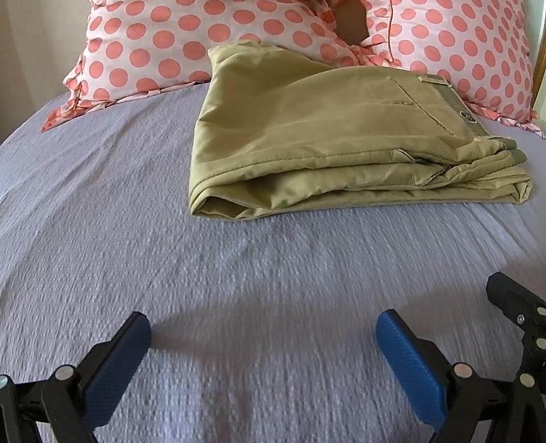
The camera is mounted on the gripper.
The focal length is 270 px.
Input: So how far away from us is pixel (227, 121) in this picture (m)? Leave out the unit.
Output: 0.19
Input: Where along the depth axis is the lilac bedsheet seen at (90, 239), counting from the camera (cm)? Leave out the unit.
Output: 14
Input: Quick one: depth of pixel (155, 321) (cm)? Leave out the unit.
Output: 11
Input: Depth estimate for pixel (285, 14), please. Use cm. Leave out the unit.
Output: 30
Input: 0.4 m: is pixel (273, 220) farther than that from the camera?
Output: No
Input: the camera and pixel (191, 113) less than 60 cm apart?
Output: Yes
